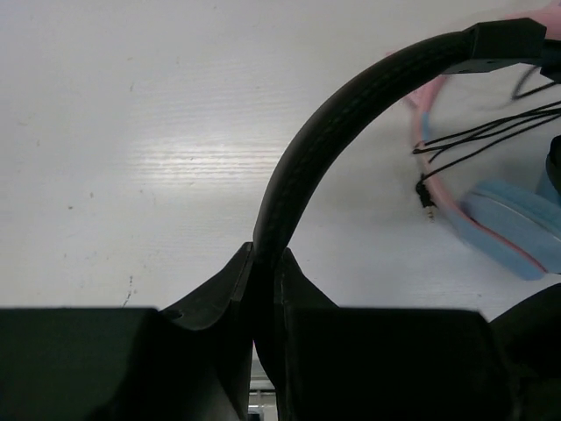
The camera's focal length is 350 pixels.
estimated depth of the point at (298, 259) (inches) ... 12.9
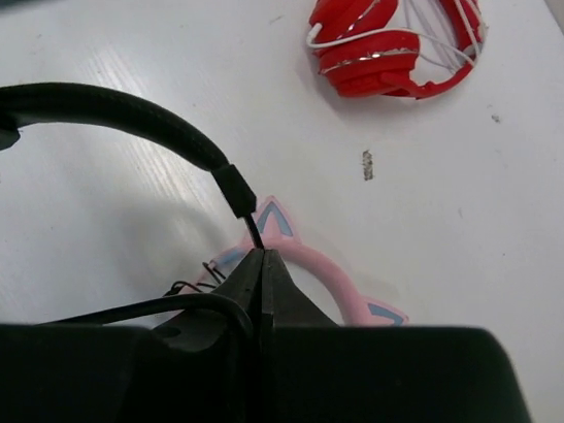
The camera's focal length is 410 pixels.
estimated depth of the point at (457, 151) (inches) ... 17.2
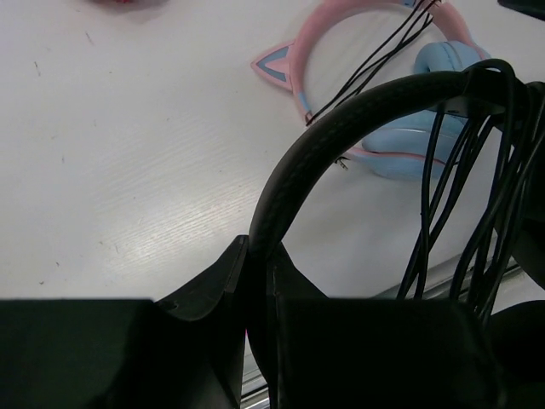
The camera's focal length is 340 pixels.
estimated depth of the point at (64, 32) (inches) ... 14.0
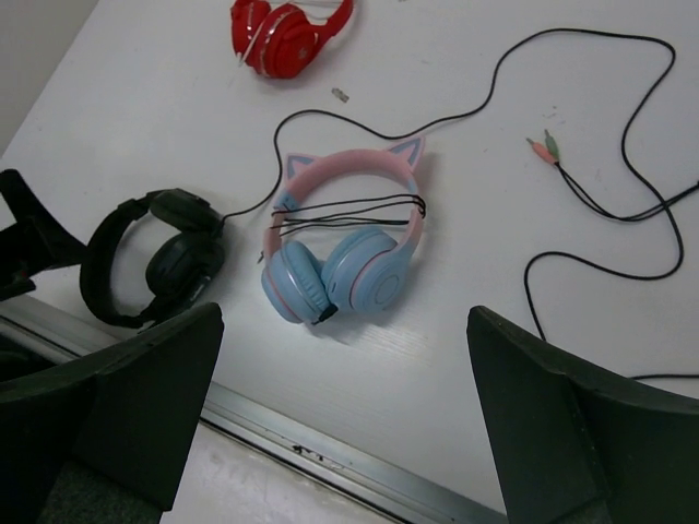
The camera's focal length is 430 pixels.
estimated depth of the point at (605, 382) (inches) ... 3.2
